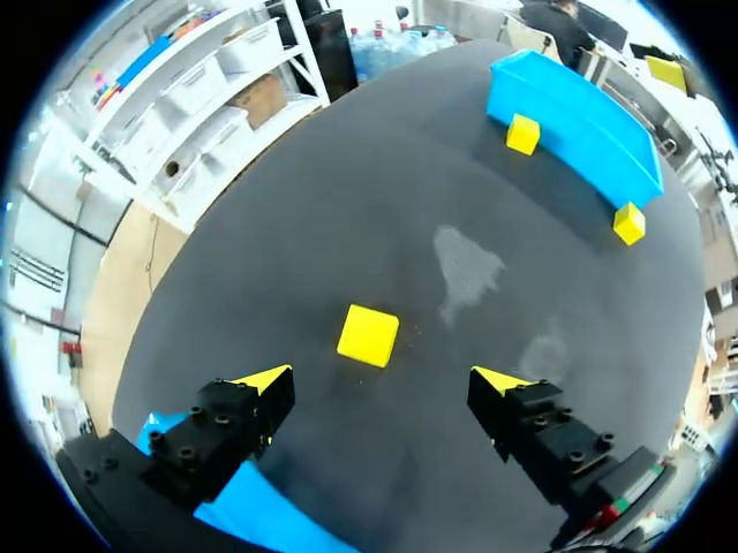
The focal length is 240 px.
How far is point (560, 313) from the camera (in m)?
0.157
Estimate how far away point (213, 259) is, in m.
0.206
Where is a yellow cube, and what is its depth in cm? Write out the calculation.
Pixel: (370, 331)
Opposite edges: (342, 328), (393, 343)
Size in the image = sqrt((393 - 342)**2 + (343 - 328)**2) = 53 px
Real size ~ 3.2 cm
Depth = focal length * real size / size in the image = 240 * 3.2 / 53 = 14.5 cm
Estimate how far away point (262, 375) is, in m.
0.090
